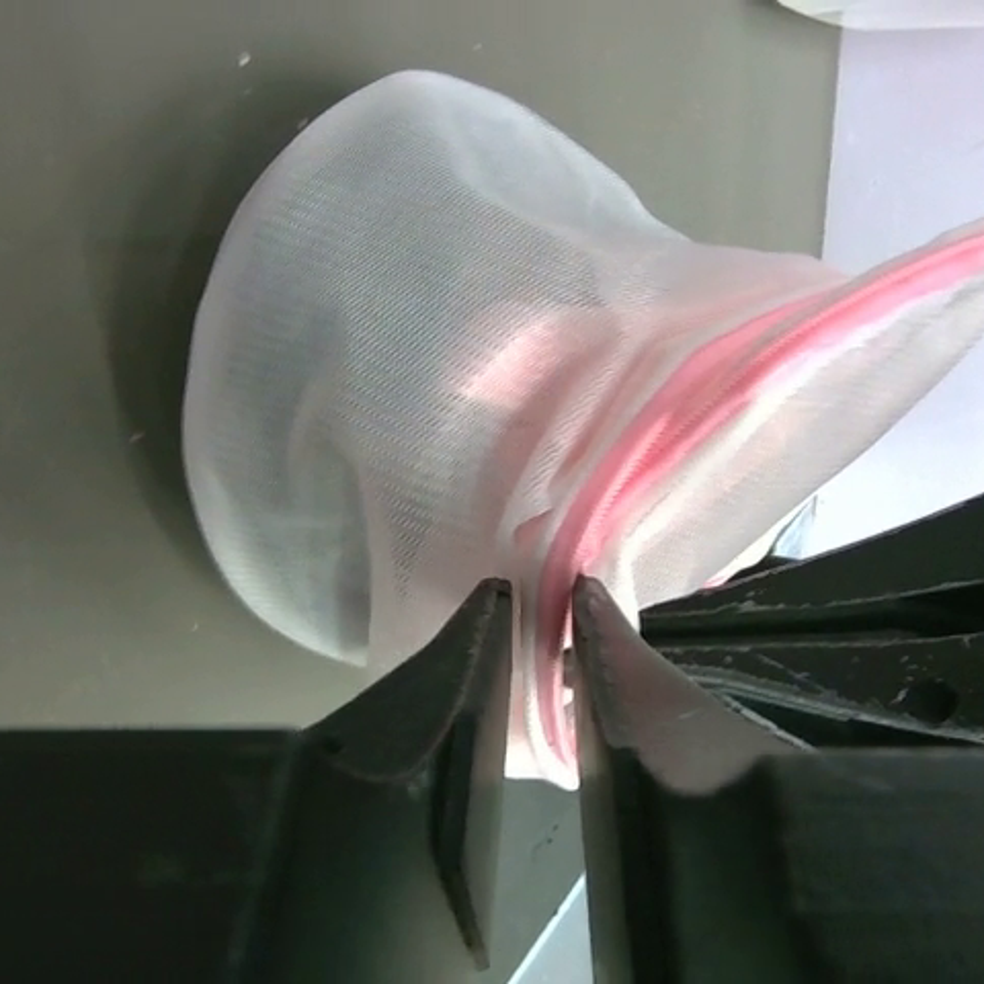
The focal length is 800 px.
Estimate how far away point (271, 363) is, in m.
0.158
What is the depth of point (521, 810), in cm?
37.1
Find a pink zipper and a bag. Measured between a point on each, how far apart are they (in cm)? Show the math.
Pink zipper: pixel (702, 394), depth ≈ 12.9 cm
Bag: pixel (470, 370), depth ≈ 14.6 cm
Gap across the image ≈ 3.9 cm
Depth gap = 14.6 - 12.9 = 1.7 cm
Straight-line distance = sqrt(gap across the image^2 + depth gap^2) = sqrt(3.9^2 + 1.7^2) = 4.3 cm
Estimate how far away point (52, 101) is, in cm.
15.2
